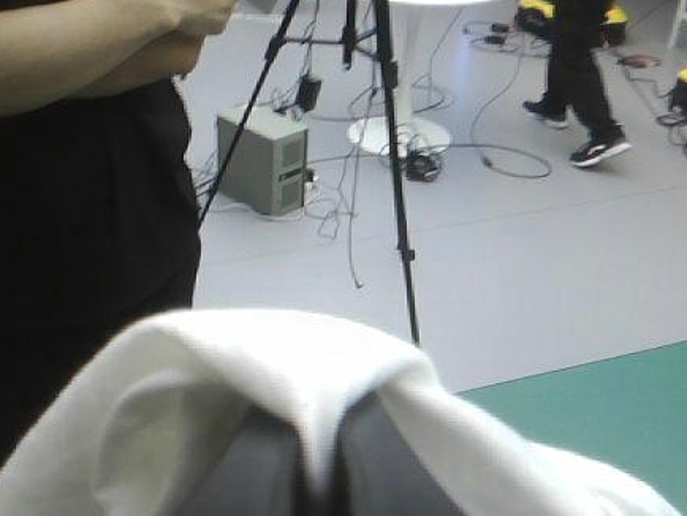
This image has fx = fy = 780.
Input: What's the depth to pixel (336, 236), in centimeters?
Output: 255.4 centimeters
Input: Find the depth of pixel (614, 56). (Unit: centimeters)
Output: 417.7 centimeters
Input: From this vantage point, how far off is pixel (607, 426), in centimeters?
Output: 90.4 centimeters
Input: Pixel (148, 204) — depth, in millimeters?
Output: 905 millimeters
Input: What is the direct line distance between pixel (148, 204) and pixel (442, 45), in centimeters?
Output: 356.2 centimeters
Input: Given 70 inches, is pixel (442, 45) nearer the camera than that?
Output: nope
